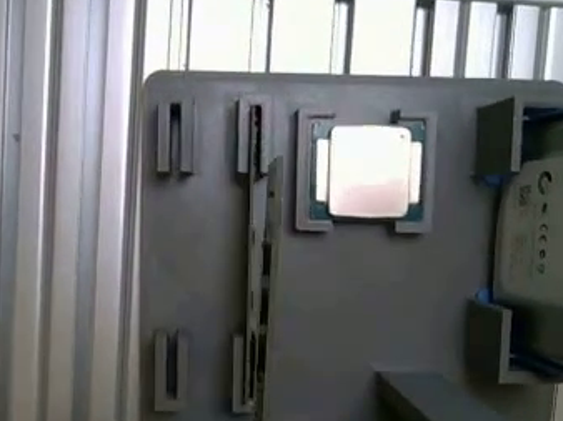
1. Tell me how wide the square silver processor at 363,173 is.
About 4.3cm.
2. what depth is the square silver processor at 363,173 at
I'd say 30.3cm.
